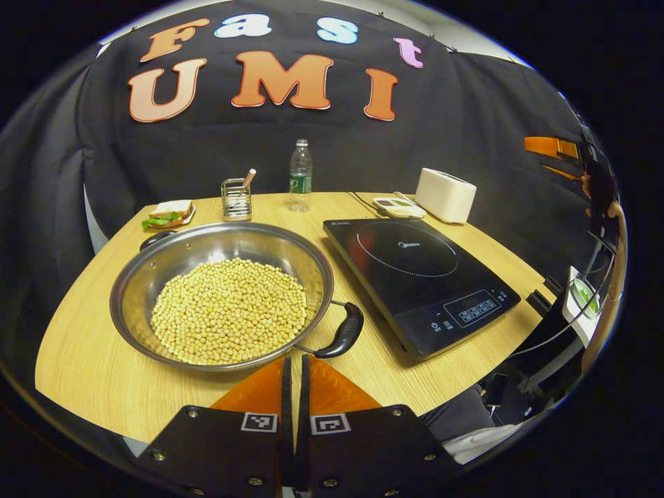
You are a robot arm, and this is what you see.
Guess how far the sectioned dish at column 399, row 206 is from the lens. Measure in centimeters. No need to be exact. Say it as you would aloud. seventy centimetres
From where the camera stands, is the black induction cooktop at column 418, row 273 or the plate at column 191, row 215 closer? the black induction cooktop
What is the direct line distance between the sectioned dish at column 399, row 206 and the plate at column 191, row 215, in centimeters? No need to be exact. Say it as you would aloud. sixty-four centimetres
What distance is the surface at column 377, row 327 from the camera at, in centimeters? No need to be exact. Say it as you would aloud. twenty-eight centimetres
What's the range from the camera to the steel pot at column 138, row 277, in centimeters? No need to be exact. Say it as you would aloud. twenty-one centimetres
